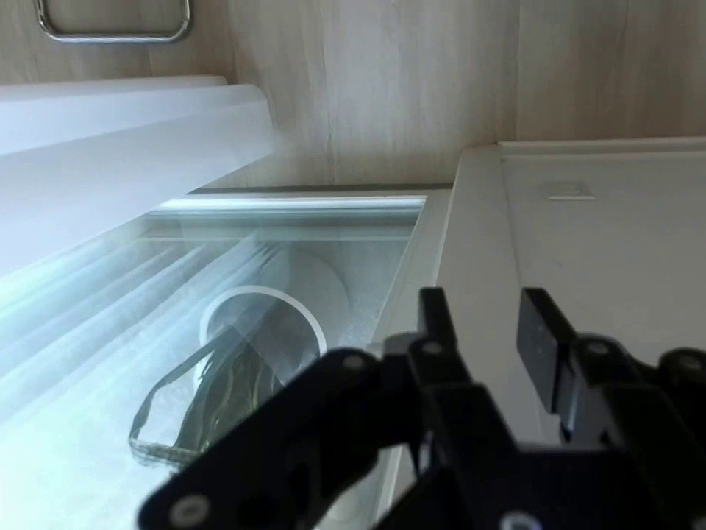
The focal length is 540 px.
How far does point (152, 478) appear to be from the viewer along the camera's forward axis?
983 mm

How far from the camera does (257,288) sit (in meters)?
1.426

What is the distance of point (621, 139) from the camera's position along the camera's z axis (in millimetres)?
1190

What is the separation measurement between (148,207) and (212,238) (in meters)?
0.666

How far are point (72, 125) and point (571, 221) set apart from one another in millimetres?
685

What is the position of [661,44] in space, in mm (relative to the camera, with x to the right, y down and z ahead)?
(656, -469, 1115)

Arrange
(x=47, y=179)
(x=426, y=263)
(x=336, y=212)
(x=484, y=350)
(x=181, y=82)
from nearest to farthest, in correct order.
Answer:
1. (x=484, y=350)
2. (x=47, y=179)
3. (x=426, y=263)
4. (x=181, y=82)
5. (x=336, y=212)

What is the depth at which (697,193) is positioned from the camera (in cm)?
78.9

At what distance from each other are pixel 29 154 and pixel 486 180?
680 mm

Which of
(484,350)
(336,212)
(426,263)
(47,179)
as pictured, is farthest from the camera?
(336,212)

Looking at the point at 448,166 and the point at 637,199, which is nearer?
the point at 637,199

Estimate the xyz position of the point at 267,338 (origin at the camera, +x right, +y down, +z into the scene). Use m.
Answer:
(-0.207, 0.178, 1.327)

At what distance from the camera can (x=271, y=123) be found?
4.496ft

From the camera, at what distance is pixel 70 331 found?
1175mm

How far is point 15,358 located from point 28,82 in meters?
0.791

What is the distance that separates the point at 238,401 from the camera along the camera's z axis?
45.19 inches

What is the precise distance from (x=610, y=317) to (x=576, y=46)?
91.4cm

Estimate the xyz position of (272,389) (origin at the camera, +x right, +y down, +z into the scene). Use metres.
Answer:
(-0.174, 0.271, 1.183)

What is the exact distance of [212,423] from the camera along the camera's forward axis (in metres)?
1.096

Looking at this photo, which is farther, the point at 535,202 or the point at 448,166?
the point at 448,166

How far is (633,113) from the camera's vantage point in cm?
117.2

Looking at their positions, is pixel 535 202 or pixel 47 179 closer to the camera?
pixel 47 179

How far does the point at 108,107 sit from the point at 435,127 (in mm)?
729
